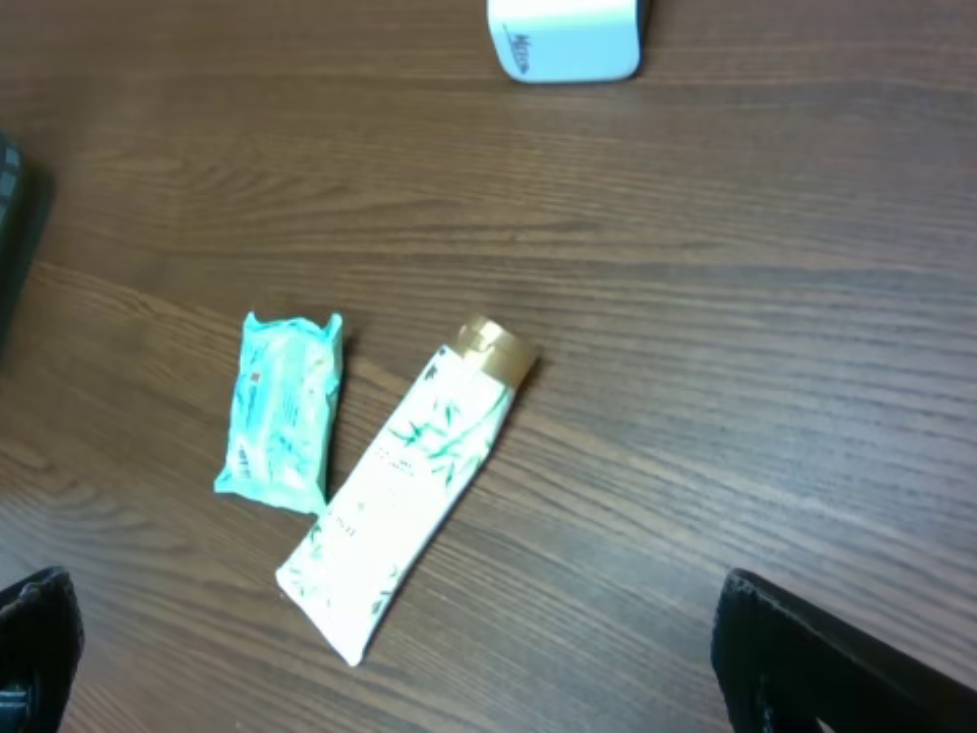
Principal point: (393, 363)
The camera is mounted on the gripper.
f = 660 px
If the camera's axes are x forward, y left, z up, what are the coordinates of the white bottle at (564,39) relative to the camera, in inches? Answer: 15.5, -4.1, 7.6
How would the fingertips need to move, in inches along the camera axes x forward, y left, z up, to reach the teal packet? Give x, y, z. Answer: 13.3, 2.6, 1.5
